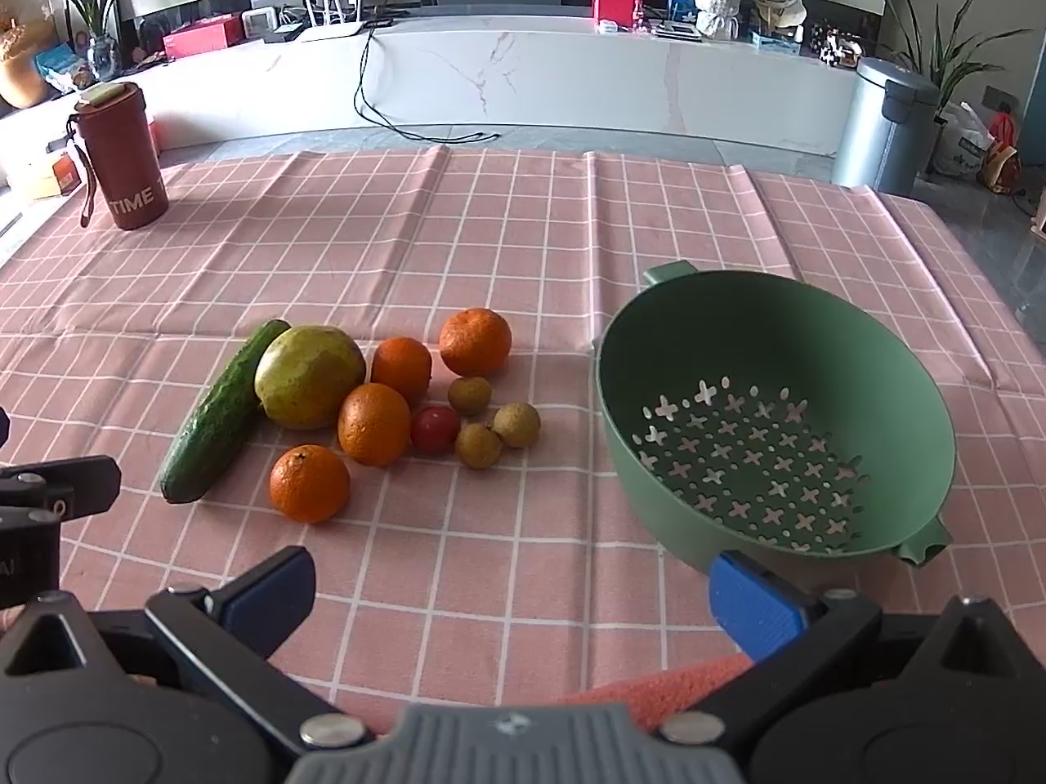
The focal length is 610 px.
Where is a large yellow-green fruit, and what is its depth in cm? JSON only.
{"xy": [308, 371], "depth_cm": 32.7}
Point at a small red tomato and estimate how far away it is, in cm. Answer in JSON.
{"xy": [435, 427], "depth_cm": 34.1}
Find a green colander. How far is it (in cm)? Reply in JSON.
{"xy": [771, 423], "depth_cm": 36.5}
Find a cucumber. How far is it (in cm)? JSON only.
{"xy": [212, 434], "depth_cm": 32.3}
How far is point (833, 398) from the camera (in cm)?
34.6
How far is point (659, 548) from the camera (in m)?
0.309
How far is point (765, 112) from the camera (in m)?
1.571
